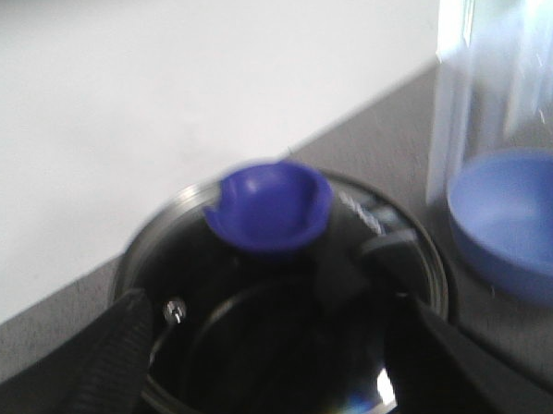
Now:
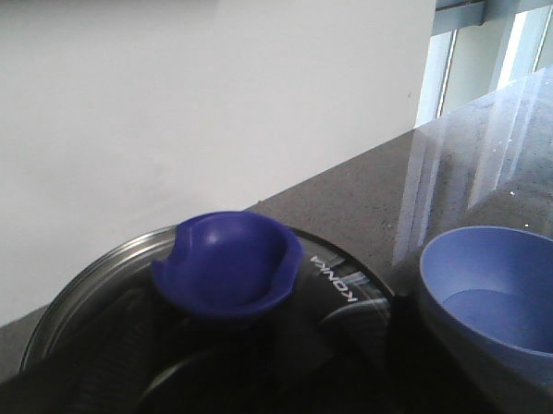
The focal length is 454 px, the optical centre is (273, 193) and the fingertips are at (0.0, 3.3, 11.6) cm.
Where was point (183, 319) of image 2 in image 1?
[233, 259]
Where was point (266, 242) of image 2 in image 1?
[299, 186]
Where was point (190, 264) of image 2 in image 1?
[236, 211]
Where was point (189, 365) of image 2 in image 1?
[244, 299]
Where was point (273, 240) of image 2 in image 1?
[304, 184]
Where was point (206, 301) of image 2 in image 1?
[254, 239]
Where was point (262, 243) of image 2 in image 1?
[296, 187]
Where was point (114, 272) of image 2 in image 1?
[173, 224]
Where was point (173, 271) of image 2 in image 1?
[223, 217]
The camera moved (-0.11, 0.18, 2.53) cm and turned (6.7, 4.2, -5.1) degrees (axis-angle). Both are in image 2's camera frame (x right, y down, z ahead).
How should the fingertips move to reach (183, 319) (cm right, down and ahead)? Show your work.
Match in image 1: (233, 259)
Lens distortion: small
With the camera's turn undone = (233, 259) rotated by (-6.7, -4.2, 5.1) degrees = (189, 310)
Parallax in y = 310 − 319 = -9 px, too small to triangulate
Depth ≈ 18.5 cm
Right of the camera = (x − centre x) × depth ÷ focal length = (183 − 273) × 18.5 ÷ 454 = -3.7 cm
Down from the camera = (y − centre y) × depth ÷ focal length = (319 − 193) × 18.5 ÷ 454 = 5.1 cm
From the fingertips = (right, down, depth) − fingertips = (-3.7, 5.1, 18.5) − (0.0, 3.3, 11.6) = (-3.7, 1.8, 6.9) cm
Between the fingers? no
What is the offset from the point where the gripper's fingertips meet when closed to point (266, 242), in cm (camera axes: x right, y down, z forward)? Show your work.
Match in image 1: (299, 186)
Lens distortion: small
With the camera's turn undone = (299, 186) rotated by (-6.7, -4.2, 5.1) degrees = (264, 240)
Parallax in x = 264 − 266 = -2 px, too small to triangulate
Depth ≈ 19.4 cm
Right of the camera = (x − centre x) × depth ÷ focal length = (266 − 273) × 19.4 ÷ 454 = -0.3 cm
Down from the camera = (y − centre y) × depth ÷ focal length = (242 − 193) × 19.4 ÷ 454 = 2.1 cm
From the fingertips = (right, down, depth) − fingertips = (-0.3, 2.1, 19.4) − (0.0, 3.3, 11.6) = (-0.3, -1.2, 7.8) cm
Between the fingers? no
